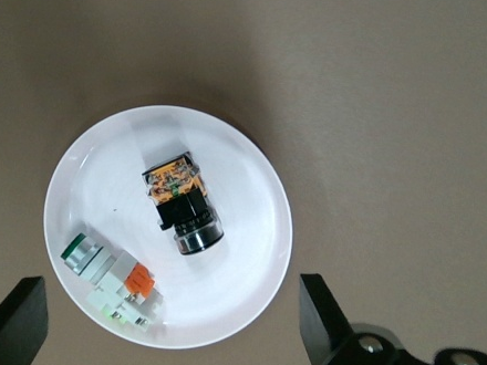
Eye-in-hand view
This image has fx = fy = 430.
breadth of the white plate at 216,290:
18 cm
